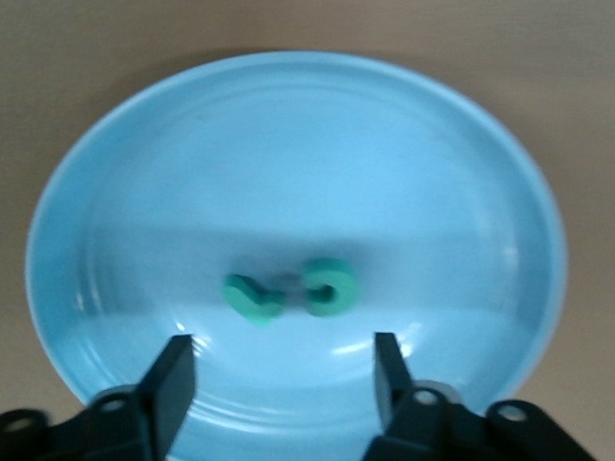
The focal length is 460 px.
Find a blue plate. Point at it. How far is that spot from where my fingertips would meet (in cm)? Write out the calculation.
Where the fingertips would meet: pixel (285, 355), depth ~ 16.4 cm
Blue plate: pixel (287, 129), depth ~ 16.5 cm
Forward = object depth - fingertip depth = 16.5 - 16.4 = 0.1 cm
Right of the fingertips ~ 0.1 cm
Down from the fingertips ~ -8.1 cm
Straight-line distance = sqrt(forward**2 + right**2 + down**2) = sqrt(0.1**2 + 0.1**2 + (-8.1)**2) = 8.1 cm
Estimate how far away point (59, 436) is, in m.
0.106
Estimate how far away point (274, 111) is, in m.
0.162
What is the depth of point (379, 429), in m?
0.223
